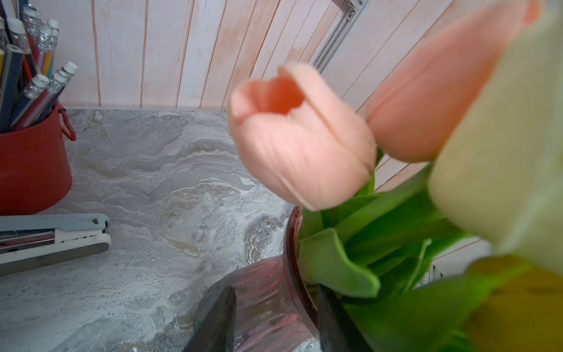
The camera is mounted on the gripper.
Hand cam up/down from the gripper axis for the pink tulip at [305, 144] ... up
the pink tulip at [305, 144] distance from viewpoint (centimeters) ... 5.3
lateral move to align with the pink tulip at [305, 144] (centimeters; count left as positive) ... -0.8
